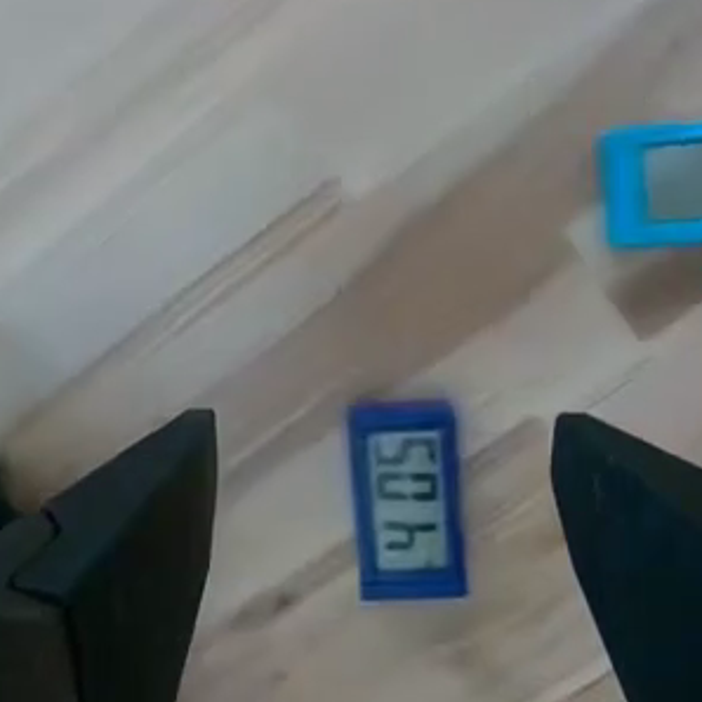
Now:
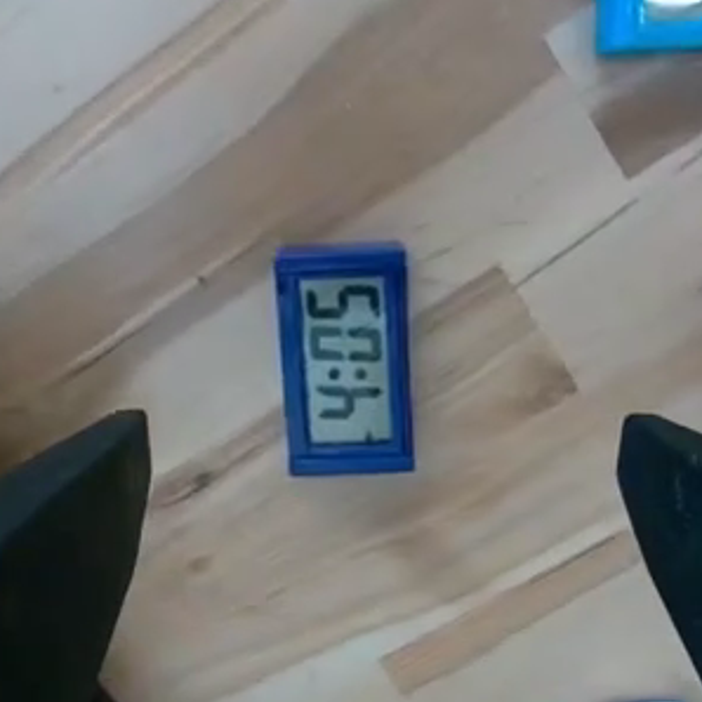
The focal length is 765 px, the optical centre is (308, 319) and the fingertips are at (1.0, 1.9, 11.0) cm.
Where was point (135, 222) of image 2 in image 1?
[228, 383]
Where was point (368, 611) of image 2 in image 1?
out of view
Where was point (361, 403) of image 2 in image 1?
[420, 536]
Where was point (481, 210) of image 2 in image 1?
[518, 371]
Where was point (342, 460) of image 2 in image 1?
[405, 586]
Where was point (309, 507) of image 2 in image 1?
[378, 627]
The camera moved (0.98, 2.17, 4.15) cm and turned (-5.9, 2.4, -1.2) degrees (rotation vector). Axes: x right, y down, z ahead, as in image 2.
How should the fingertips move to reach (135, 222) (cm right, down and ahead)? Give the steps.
In image 1: (228, 383)
Lens distortion: small
Corrected for the turn = (228, 383) rotated by (5.9, -2.4, 1.2) degrees = (195, 302)
Parallax in y = 302 - 222 = 80 px
Pixels from centre = 302 - 319 = -17 px
Depth = (focal length * move down - pixels from centre * move ahead) / parallax = (765 * 2.17 - (-17) * 4.15) / 80 = (1660.05 - (-70.55)) / 80 = 1730.6 / 80 = 21.6 cm
Right of the camera = (x - centre x) * depth / focal length = (135 - 308) * 21.6 / 765 = -4.9 cm
Down from the camera = (y - centre y) * depth / focal length = (222 - 319) * 21.6 / 765 = -2.7 cm
Offset = (right, down, depth) - fingertips = (-4.9, -2.7, 21.6) - (1.0, 1.9, 11.0) = (-5.9, -4.6, 10.6) cm
Would the fingertips close on that exact spot? no
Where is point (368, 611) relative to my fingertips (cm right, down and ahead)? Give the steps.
In image 1: out of view, so can't triangulate
Estimated depth ≈ 23.4 cm
Right of the camera = (x - centre x) * depth / focal length = (368 - 308) * 23.4 / 765 = 1.8 cm
Down from the camera = (y - centre y) * depth / focal length = (611 - 319) * 23.4 / 765 = 8.9 cm
Offset = (right, down, depth) - fingertips = (1.8, 8.9, 23.4) - (1.0, 1.9, 11.0) = (0.8, 7.0, 12.4) cm
Would the fingertips close on that exact spot? no
